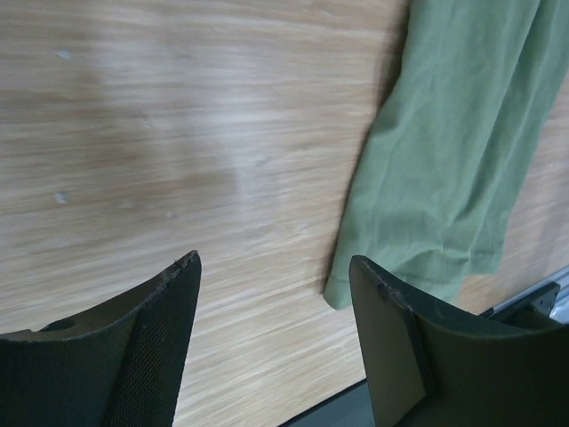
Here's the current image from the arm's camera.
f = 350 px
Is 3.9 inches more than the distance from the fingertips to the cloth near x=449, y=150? Nope.
